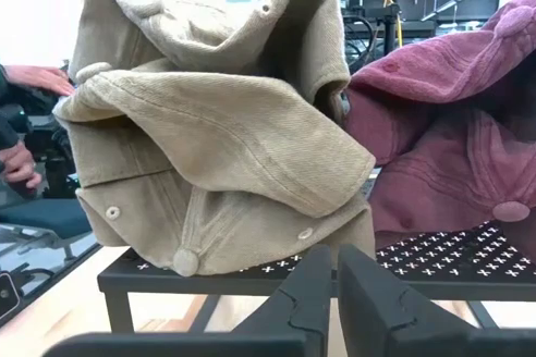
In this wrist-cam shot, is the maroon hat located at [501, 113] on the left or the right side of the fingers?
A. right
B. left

A.

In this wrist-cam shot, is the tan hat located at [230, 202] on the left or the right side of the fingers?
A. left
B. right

A.

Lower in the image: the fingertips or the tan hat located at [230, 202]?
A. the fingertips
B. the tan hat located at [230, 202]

A.

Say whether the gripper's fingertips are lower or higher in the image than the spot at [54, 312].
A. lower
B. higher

B.

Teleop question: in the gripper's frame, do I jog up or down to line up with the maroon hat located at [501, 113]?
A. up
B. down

A.

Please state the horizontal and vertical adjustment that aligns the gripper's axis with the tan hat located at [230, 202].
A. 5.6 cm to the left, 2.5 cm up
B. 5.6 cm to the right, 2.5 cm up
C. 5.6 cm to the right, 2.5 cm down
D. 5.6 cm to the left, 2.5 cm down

D.

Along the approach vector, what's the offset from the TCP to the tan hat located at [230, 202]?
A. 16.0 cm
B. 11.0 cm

B.

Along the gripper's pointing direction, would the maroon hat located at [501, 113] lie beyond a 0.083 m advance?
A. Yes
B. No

A.

